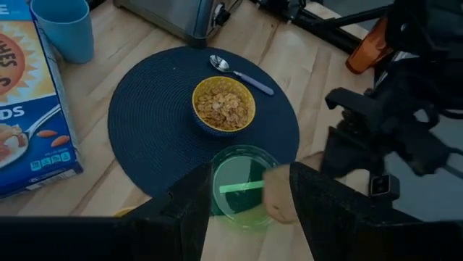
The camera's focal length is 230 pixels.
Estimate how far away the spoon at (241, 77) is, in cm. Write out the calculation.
True size ≈ 16.7 cm
Endpoints: (209, 58), (271, 95)
Size in the image = √((271 - 209)² + (95 - 58)²) = 72 px
Depth = focal length · true size / size in the image = 230 · 16.7 / 72 = 53.3 cm
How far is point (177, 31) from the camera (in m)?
0.54
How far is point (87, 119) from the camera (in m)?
0.41
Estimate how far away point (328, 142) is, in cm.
32.0
